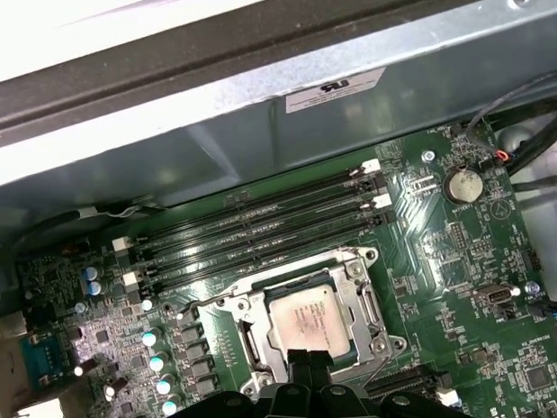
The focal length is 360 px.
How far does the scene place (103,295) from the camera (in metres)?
0.21

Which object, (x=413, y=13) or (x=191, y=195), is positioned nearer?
(x=413, y=13)

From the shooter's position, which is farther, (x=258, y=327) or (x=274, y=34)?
(x=258, y=327)

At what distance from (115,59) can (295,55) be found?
0.03 metres

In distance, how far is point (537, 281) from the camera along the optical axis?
8.34 inches

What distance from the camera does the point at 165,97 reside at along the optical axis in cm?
6.8

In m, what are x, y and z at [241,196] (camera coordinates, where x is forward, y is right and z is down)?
(0.216, -0.022, -0.007)

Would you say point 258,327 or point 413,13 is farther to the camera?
point 258,327

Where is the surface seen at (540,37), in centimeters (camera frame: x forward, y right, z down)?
(12.0, 8.9, -5.8)

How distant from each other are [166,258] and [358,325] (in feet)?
0.40

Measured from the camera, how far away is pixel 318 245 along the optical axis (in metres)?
0.21

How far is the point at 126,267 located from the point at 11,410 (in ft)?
0.30

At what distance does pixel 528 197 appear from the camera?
230 mm

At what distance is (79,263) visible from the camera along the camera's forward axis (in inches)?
8.51

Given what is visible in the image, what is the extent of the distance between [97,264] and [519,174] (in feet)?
0.90

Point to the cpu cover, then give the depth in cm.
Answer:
[365,305], 20.6 cm

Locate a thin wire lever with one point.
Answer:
(206, 302)

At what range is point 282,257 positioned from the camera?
0.21m

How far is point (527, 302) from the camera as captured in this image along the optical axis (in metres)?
0.21
